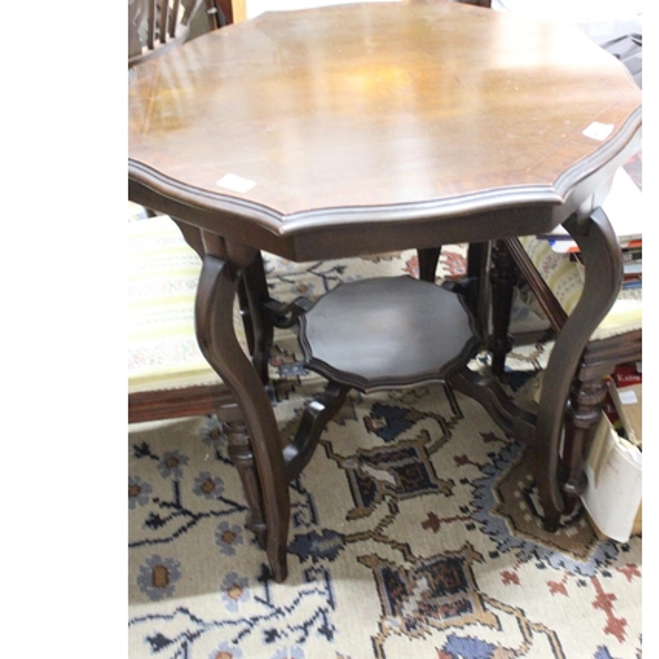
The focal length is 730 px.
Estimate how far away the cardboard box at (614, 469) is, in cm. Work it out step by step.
Opposite edges: (604, 412), (626, 542)
Real size ≈ 20.5 cm
Apparent size = √((626 − 604)² + (542 − 412)²) = 132 px
Depth = focal length × real size / apparent size = 730 × 20.5 / 132 = 113.4 cm
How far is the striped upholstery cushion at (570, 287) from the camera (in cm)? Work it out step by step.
Opposite edges: (527, 294), (641, 294)
Real size ≈ 16.8 cm
Apparent size = 641 − 527 = 114 px
Depth = focal length × real size / apparent size = 730 × 16.8 / 114 = 107.6 cm
